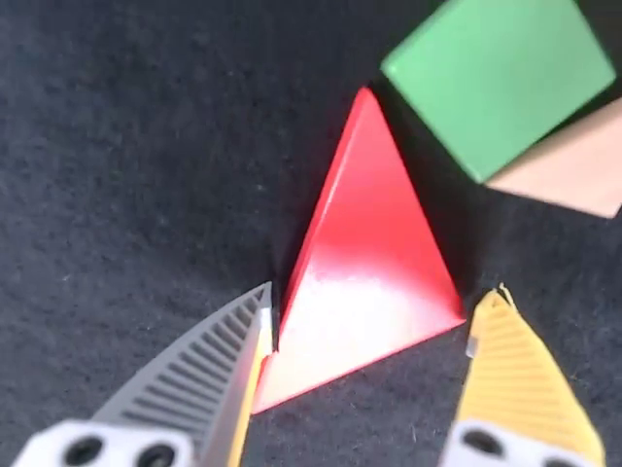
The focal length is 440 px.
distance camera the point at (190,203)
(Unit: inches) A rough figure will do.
roughly 4 in
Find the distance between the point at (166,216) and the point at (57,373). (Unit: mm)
roughly 62 mm
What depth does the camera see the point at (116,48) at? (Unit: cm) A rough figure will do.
roughly 9 cm
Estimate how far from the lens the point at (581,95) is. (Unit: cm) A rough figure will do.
roughly 10 cm
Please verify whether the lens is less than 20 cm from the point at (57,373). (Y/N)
Y
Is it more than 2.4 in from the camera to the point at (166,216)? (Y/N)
Y
